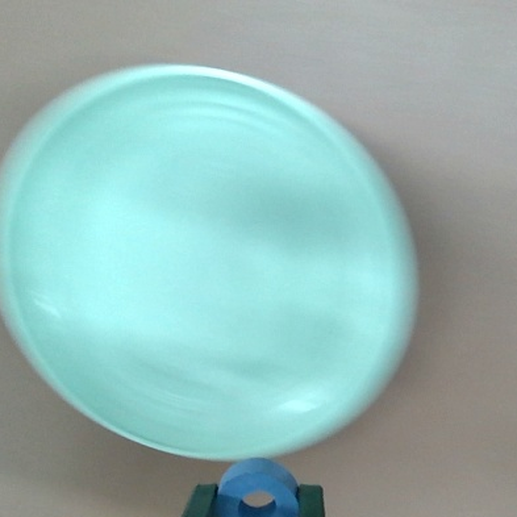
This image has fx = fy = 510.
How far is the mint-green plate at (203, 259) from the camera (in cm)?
26.0
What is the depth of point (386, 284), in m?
0.241
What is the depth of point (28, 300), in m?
0.264
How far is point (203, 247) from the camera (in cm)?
26.0
